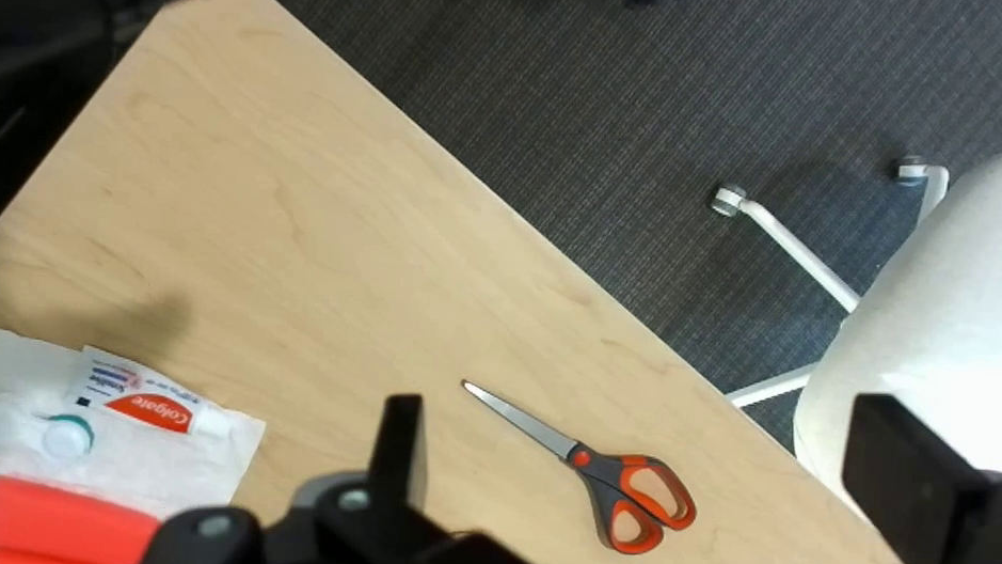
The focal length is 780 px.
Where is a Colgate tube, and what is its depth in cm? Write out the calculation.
Pixel: (154, 403)
Endpoints: (146, 423), (160, 374)
Size in pixels = sqrt((160 - 146)**2 + (423 - 374)**2) = 51 px
True size ~ 3.2 cm
Distance = focal length * true size / size in pixels = 780 * 3.2 / 51 = 48.9 cm
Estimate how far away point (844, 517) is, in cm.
64.5
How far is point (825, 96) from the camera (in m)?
1.362
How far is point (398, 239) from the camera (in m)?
0.512
